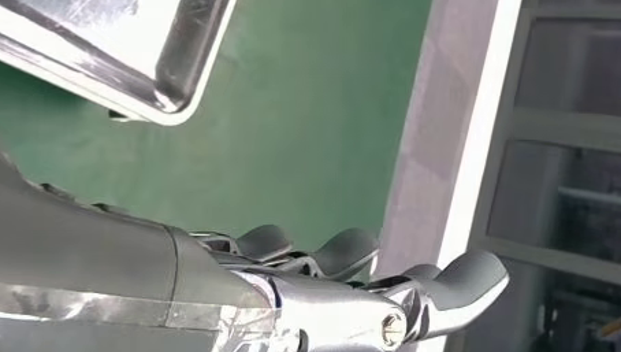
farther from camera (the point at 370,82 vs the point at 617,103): the point at 617,103
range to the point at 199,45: 315 mm
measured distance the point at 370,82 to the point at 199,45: 334 mm
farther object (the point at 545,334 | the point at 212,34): the point at 545,334
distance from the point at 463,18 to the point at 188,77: 2322 mm
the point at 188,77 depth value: 312 mm
